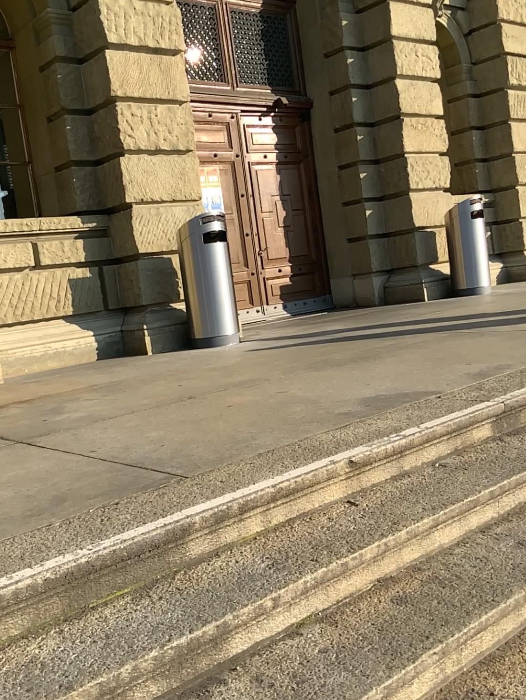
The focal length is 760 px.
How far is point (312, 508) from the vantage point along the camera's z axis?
244cm

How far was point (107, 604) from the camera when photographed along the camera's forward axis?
1923 millimetres

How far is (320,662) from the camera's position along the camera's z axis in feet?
5.99

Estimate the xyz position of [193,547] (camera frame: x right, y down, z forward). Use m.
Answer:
(-0.20, 0.57, 2.19)

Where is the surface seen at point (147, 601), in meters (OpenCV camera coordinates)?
(-0.29, 0.63, 1.92)

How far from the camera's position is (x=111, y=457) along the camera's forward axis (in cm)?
281

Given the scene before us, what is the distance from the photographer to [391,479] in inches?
105

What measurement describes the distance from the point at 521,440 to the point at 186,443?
1308 millimetres

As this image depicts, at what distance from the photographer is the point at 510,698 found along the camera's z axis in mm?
1841

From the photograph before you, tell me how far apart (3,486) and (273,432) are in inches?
40.5

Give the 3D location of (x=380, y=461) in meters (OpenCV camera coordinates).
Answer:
(0.42, 0.40, 2.76)

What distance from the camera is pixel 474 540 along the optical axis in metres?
2.41

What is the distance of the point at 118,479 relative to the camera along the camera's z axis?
8.37ft

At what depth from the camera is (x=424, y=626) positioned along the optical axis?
6.42ft
